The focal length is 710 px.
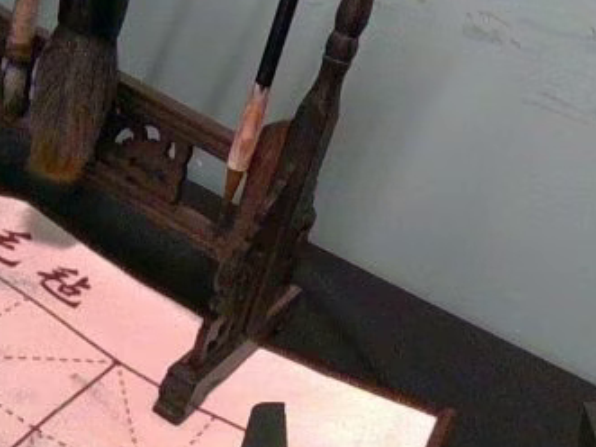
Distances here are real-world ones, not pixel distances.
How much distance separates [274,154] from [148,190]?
7.6 centimetres

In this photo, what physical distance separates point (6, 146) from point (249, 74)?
0.149 metres

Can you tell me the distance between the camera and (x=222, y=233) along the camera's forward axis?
0.324 m

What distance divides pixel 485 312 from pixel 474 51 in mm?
157

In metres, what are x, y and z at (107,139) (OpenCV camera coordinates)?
(-0.086, -0.039, 0.341)

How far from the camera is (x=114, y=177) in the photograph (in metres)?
0.342

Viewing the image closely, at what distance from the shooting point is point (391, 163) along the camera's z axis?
419 mm

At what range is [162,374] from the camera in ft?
1.080

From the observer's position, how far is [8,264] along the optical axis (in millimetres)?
351

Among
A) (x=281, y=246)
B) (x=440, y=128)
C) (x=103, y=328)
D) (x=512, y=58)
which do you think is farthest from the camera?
(x=440, y=128)

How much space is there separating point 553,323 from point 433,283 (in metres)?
0.076

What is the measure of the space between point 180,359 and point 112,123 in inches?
4.42

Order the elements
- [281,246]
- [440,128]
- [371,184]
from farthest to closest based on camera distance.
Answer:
1. [371,184]
2. [440,128]
3. [281,246]

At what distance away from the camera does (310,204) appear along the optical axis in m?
0.328

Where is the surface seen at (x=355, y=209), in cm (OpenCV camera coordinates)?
(3.6, -0.8, 43.8)

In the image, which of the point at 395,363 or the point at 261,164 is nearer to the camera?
the point at 261,164

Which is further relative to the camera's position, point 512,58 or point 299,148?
point 512,58

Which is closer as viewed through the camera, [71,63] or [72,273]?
[71,63]

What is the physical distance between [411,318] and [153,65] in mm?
228

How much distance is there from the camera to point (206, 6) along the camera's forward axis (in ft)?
1.440

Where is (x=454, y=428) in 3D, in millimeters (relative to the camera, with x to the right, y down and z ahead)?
(76, 99, 339)

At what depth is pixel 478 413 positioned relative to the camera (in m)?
0.357

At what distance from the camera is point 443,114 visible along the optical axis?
0.396 m
